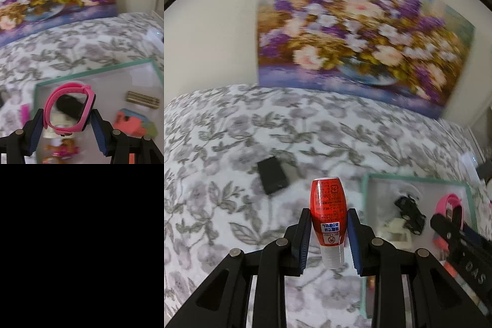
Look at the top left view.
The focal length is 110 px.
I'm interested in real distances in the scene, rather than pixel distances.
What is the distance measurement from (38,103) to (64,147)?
0.112 metres

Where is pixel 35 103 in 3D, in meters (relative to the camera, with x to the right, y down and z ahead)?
(-0.098, 0.045, 0.211)

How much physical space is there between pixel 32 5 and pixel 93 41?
26.1 centimetres

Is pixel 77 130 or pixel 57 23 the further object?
pixel 57 23

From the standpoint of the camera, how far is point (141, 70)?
0.797ft

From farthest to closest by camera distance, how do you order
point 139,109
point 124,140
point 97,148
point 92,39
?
point 92,39 > point 139,109 > point 97,148 > point 124,140

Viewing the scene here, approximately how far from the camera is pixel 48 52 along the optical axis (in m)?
0.314

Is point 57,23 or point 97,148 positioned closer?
point 97,148

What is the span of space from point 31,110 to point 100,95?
161mm

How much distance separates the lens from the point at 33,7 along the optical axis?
30.1 centimetres

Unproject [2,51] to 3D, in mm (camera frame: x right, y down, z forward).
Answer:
(-344, -140, 372)

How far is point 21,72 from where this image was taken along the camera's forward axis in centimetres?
28.9

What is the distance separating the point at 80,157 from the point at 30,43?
39.3 centimetres

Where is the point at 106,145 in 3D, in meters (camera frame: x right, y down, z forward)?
(0.019, 0.046, 0.069)

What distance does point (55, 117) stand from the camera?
19.0cm

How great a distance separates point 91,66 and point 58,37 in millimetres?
169

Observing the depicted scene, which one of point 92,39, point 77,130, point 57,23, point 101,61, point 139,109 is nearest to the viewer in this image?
point 77,130

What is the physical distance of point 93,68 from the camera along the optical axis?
0.868ft

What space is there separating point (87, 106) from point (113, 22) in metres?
0.367

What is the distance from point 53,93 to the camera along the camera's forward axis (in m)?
0.119

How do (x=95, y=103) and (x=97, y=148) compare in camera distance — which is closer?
(x=97, y=148)

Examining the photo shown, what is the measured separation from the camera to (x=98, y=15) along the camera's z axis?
367 mm

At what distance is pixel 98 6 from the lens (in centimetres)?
33.6
